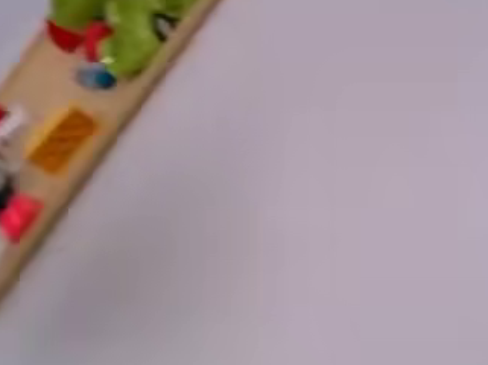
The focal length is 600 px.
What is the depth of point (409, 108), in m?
0.303
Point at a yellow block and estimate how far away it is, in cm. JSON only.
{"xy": [55, 145], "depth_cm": 48.3}
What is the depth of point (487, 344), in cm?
22.7
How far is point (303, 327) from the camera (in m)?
0.283
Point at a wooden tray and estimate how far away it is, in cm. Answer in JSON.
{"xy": [41, 85], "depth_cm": 61.2}
